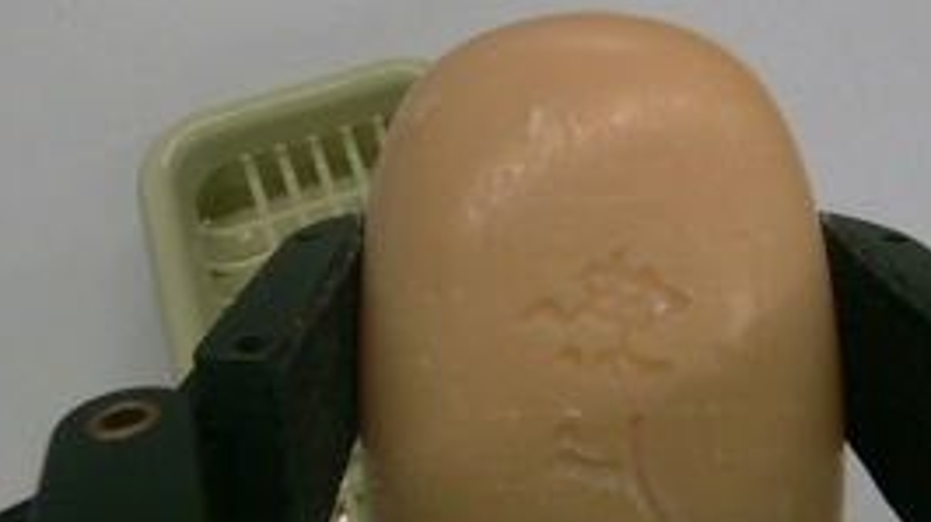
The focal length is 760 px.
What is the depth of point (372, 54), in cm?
23.6
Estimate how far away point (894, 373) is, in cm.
7.8
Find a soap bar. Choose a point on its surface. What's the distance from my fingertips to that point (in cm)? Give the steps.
Where the fingertips would meet: at (576, 275), depth ≈ 11.4 cm
Soap bar: at (600, 373), depth ≈ 7.4 cm
Forward = object depth − fingertip depth = 7.4 − 11.4 = -4.0 cm
Right of the fingertips ≈ -0.1 cm
Down from the fingertips ≈ 0.7 cm
Distance = √(forward² + right² + down²) = √((-4.0)² + (-0.1)² + 0.7²) = 4.1 cm
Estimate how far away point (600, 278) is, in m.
0.08
